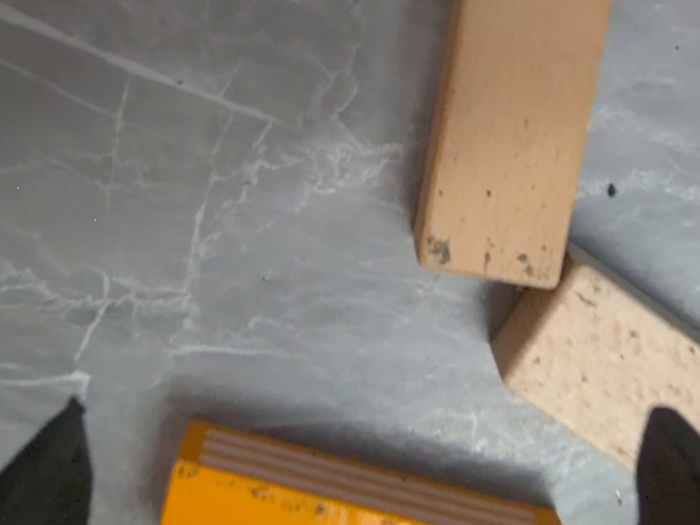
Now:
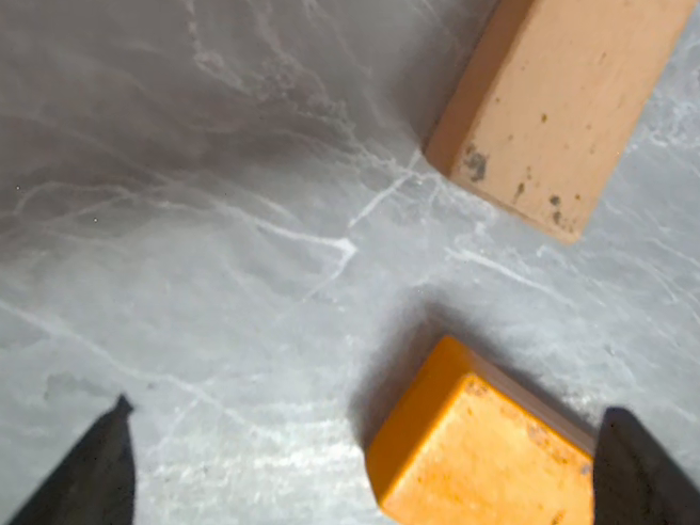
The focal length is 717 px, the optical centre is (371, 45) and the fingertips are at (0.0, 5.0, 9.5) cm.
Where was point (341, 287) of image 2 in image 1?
[90, 409]
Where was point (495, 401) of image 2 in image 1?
[209, 476]
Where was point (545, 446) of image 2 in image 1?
[272, 500]
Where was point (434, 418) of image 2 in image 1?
[164, 503]
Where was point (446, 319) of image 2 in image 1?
[191, 405]
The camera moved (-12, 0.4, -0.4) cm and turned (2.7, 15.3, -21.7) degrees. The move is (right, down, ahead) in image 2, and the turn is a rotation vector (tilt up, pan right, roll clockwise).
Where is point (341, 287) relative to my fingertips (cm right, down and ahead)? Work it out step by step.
Same point in image 1: (90, 409)
Lens distortion: small
With the camera's turn undone = (90, 409) rotated by (-2.7, -15.3, 21.7) degrees = (-329, 327)
Shift in x = -329 - 341 = -670 px
Pixels from centre = -329 - 371 = -700 px
Depth = (focal length * move right - pixels from centre * move ahead) / shift = (717 * (-12) - (-700) * (-0.4)) / (-670) = (-8604 - 280) / (-670) = -8884 / (-670) = 13.3 cm
Right of the camera ~ -0.5 cm
Down from the camera ~ 4.2 cm
Offset = (right, down, depth) - fingertips = (-0.5, 4.2, 13.3) - (0.0, 5.0, 9.5) = (-0.5, -0.8, 3.8) cm
Between the fingers? no
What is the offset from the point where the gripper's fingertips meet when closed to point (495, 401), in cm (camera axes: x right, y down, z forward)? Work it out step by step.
Same point in image 1: (209, 476)
Lens distortion: small
With the camera's turn undone = (209, 476) rotated by (-2.7, -15.3, 21.7) degrees = (-206, 441)
Shift in x = -206 - 495 = -701 px
Pixels from centre = -206 - 371 = -577 px
Depth = (focal length * move right - pixels from centre * move ahead) / shift = (717 * (-12) - (-577) * (-0.4)) / (-701) = (-8604 - 230.8) / (-701) = -8834.8 / (-701) = 12.6 cm
Right of the camera ~ 2.2 cm
Down from the camera ~ 5.9 cm
Offset = (right, down, depth) - fingertips = (2.2, 5.9, 12.6) - (0.0, 5.0, 9.5) = (2.2, 0.9, 3.1) cm
Between the fingers? no
